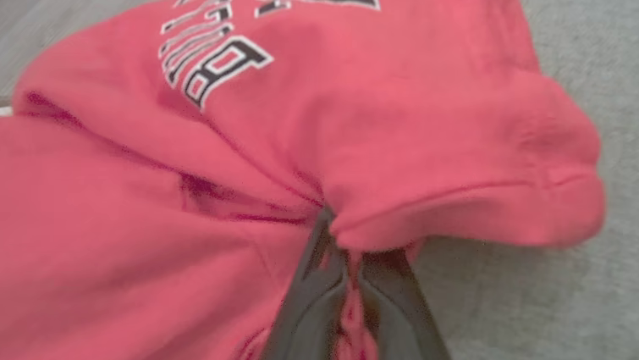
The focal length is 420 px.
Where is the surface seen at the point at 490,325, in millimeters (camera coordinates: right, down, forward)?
(39, 33, 90)

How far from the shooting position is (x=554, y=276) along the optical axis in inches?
3.62

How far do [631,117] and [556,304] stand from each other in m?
0.061

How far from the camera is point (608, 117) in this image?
0.110 metres

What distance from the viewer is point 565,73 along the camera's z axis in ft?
0.399

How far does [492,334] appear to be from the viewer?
89 mm

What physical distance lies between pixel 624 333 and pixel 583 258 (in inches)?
0.70

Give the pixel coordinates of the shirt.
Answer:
(64, 265)

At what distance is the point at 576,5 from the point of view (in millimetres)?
137

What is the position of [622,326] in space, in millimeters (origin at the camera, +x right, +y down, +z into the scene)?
(66, 32, 84)

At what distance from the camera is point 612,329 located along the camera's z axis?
0.275 feet

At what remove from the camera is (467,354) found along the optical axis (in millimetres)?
89

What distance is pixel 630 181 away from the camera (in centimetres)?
9.9
